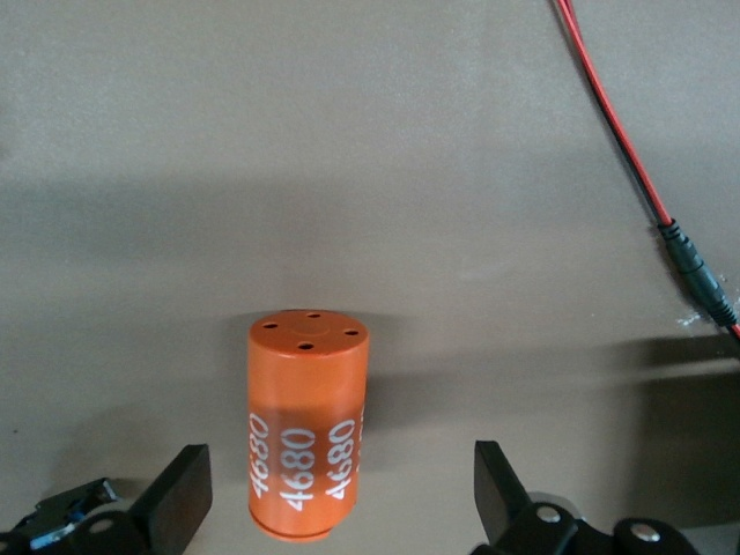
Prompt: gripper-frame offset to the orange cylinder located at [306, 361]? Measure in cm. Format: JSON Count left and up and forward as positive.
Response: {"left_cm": 1.2, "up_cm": 3.7, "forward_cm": -0.9}

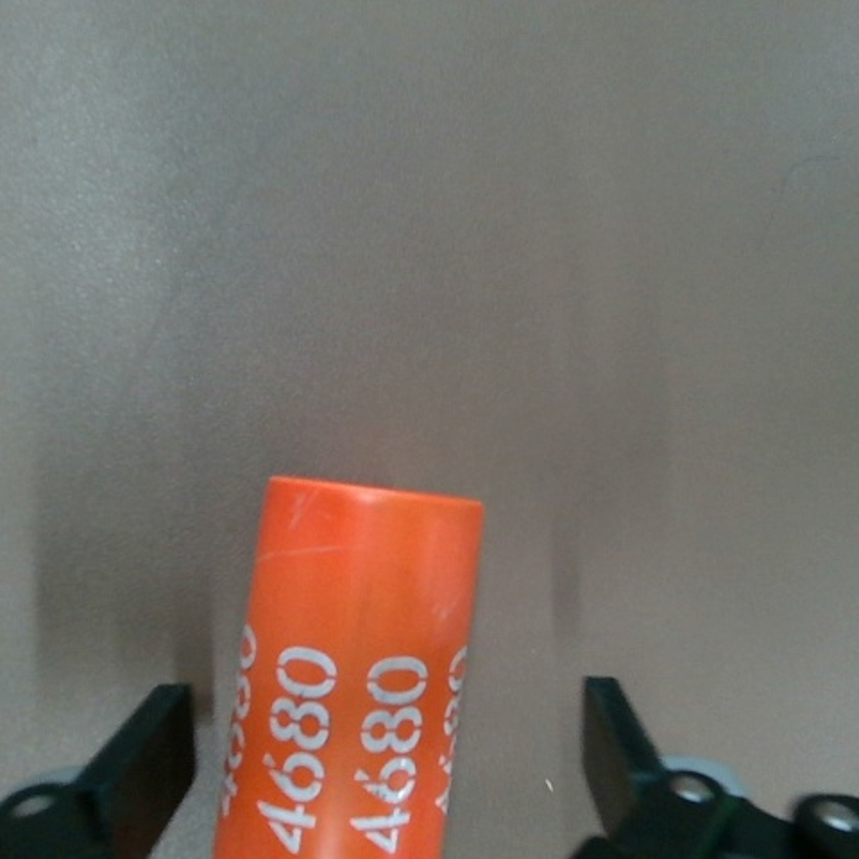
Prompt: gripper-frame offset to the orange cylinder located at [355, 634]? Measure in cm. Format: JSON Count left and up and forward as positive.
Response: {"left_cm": 0.4, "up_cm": 3.0, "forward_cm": -3.6}

